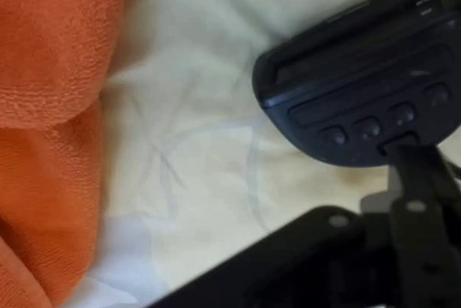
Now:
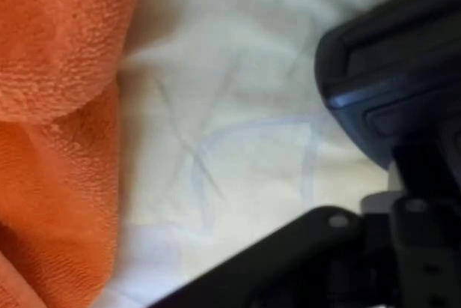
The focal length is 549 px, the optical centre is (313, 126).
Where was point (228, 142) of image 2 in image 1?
[189, 142]
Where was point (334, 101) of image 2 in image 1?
[267, 102]
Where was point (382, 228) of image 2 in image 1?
on the gripper
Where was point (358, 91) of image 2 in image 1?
[283, 94]
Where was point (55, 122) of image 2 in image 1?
[54, 128]
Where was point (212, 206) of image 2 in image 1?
[177, 197]
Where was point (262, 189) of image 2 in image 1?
[217, 179]
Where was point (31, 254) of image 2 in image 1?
[25, 244]
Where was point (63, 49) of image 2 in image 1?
[64, 72]
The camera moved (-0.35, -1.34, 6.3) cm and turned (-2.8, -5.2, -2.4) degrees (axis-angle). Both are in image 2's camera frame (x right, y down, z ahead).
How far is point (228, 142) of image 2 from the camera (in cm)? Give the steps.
Same point in image 1: (189, 142)
Lens distortion: small
Without the rotation = (189, 142) rotated by (2.8, 5.2, 2.4) degrees = (240, 111)
Parallax in y = 111 − 142 = -31 px
Pixels from centre = 111 − 126 = -15 px
Depth = (focal length × move down − pixels from centre × move ahead) / parallax = (549 × (-1.34) − (-15) × 6.3) / (-31) = (-735.66 − (-94.5)) / (-31) = -641.16 / (-31) = 20.7 cm
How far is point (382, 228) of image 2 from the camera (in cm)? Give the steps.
Same point in image 1: it moves with the camera, so can't triangulate
Depth ≈ 12.6 cm
